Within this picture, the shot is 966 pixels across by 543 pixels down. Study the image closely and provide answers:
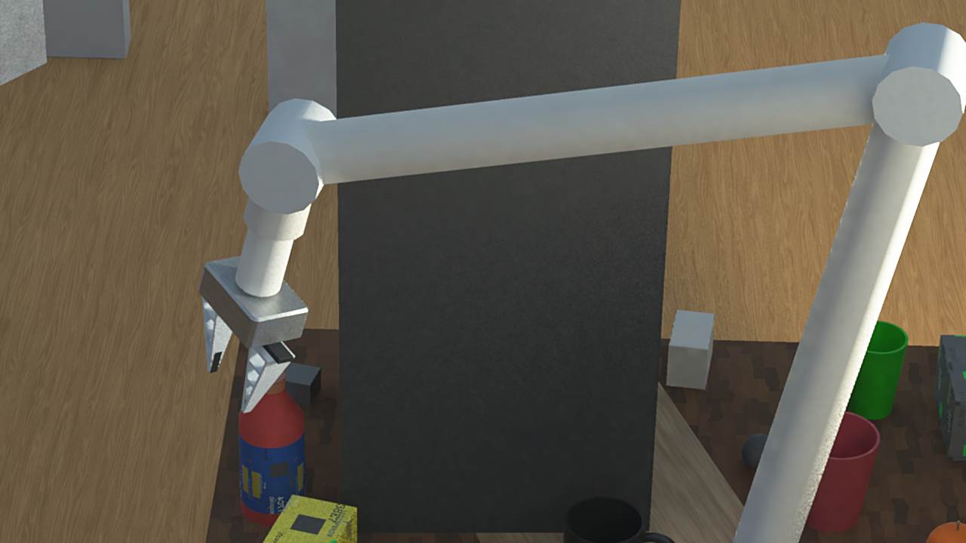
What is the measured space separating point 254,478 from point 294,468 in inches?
1.64

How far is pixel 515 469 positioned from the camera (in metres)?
2.959

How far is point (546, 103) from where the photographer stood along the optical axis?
2.392m

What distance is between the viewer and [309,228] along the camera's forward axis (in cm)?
469.1

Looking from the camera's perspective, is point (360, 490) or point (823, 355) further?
point (360, 490)

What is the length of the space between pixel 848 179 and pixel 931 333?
466 millimetres

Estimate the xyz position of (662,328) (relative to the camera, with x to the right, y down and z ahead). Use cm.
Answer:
(27.4, 8.7, 446.4)

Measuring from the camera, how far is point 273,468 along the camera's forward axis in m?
2.966

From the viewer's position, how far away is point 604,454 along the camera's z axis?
2.951 m

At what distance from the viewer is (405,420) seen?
292.3 centimetres

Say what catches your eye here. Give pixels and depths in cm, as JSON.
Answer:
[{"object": "bottle", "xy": [271, 455], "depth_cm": 295.7}, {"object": "cup", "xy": [879, 372], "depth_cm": 314.3}]

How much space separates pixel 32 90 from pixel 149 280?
0.661 meters

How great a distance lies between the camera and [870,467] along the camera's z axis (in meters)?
2.978

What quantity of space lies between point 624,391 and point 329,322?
1.596 m

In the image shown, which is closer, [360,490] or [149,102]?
[360,490]

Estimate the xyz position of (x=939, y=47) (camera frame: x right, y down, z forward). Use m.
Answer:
(0.356, -0.175, 2.291)

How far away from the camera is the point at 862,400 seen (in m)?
3.173
